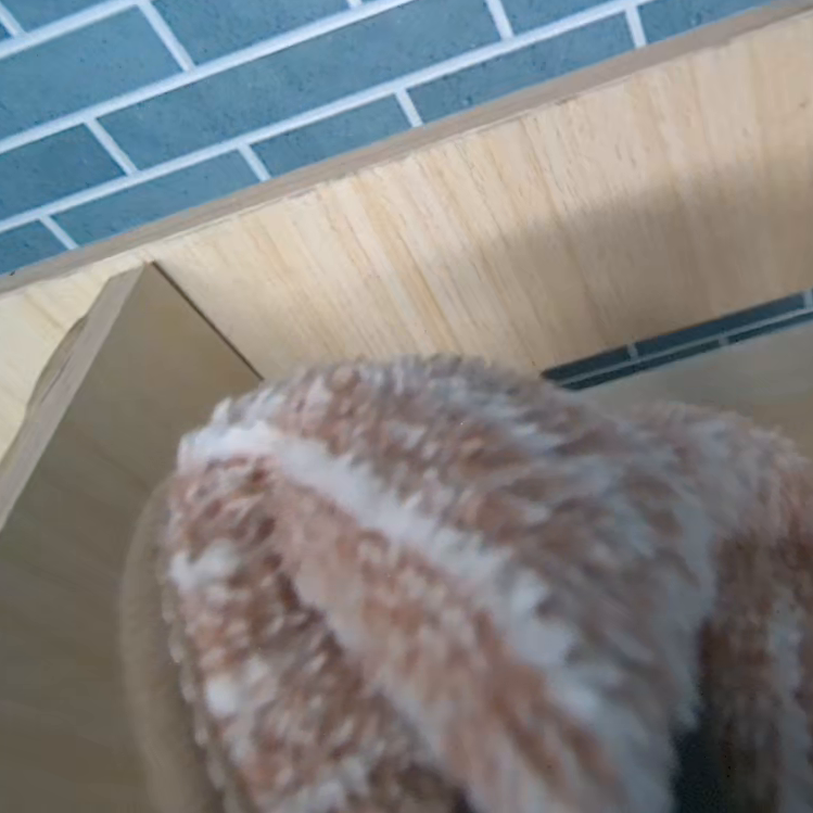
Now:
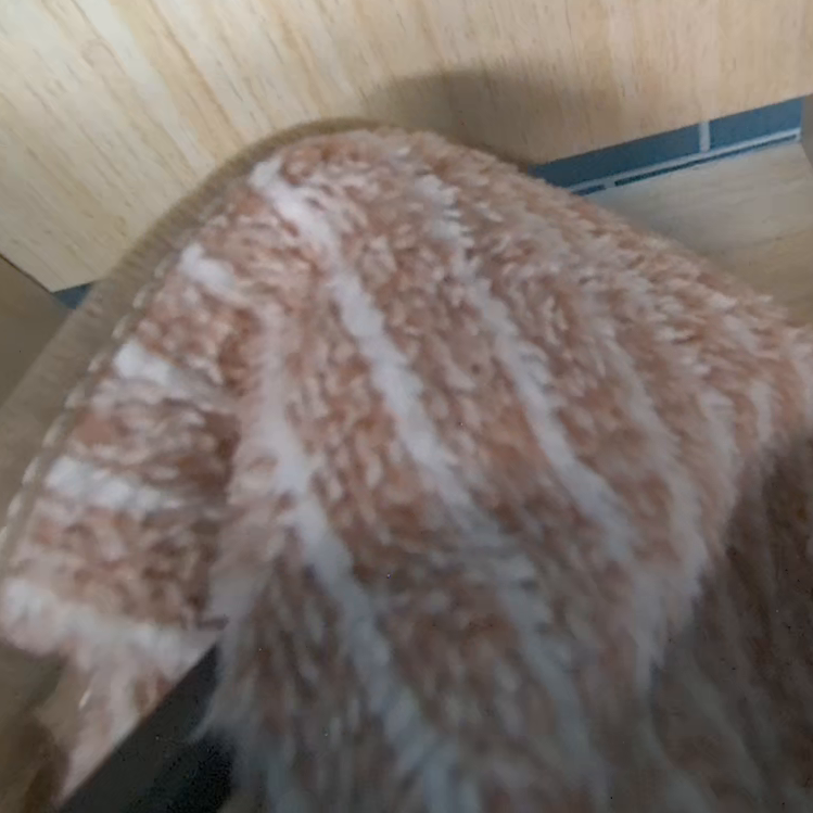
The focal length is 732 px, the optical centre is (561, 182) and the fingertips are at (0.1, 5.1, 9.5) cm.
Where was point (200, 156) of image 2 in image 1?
[422, 346]
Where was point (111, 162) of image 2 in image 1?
[369, 347]
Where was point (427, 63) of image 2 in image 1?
[572, 274]
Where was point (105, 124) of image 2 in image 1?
[370, 323]
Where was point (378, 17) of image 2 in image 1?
[541, 249]
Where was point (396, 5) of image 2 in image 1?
[553, 241]
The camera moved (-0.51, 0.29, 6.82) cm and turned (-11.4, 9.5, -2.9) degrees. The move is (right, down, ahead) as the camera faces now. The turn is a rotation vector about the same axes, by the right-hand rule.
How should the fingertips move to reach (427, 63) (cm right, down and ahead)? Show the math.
Match in image 1: (572, 274)
Lens distortion: small, but non-square pixels can throw off triangulation
Estimated depth ≈ 14.3 cm
Right of the camera = (x − centre x) × depth ÷ focal length = (427 − 561) × 14.3 ÷ 732 = -2.6 cm
Down from the camera = (y − centre y) × depth ÷ focal length = (63 − 182) × 14.3 ÷ 732 = -2.3 cm
Offset = (right, down, depth) − fingertips = (-2.6, -2.3, 14.3) − (0.1, 5.1, 9.5) = (-2.7, -7.4, 4.8) cm
Between the fingers? no
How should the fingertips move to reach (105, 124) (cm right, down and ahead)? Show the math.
Match in image 1: (370, 323)
Lens distortion: small
Without the rotation = (370, 323) rotated by (11.4, -9.5, 2.9) degrees = (234, 166)
Parallax in x = 234 − 105 = 129 px
Pixels from centre = 234 − 561 = -327 px
Depth = (focal length × move right − pixels from centre × move ahead) ÷ parallax = (732 × (-0.51) − (-327) × 6.82) ÷ 129 = (-373.32 − (-2230.14)) ÷ 129 = 1856.82 ÷ 129 = 14.4 cm
Right of the camera = (x − centre x) × depth ÷ focal length = (105 − 561) × 14.4 ÷ 732 = -9.0 cm
Down from the camera = (y − centre y) × depth ÷ focal length = (124 − 182) × 14.4 ÷ 732 = -1.1 cm
Offset = (right, down, depth) − fingertips = (-9.0, -1.1, 14.4) − (0.1, 5.1, 9.5) = (-9.1, -6.2, 4.9) cm
Between the fingers? no
